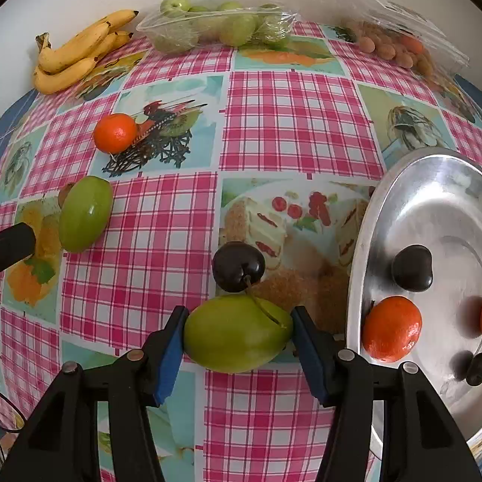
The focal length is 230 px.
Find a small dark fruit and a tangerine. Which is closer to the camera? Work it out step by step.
Small dark fruit: at (237, 260), depth ≈ 11.5 cm
Tangerine: at (394, 323), depth ≈ 9.2 cm
Comparison: 9.2 < 11.5
Answer: tangerine
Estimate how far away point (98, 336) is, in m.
0.131
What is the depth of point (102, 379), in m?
0.064
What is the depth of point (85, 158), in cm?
17.0
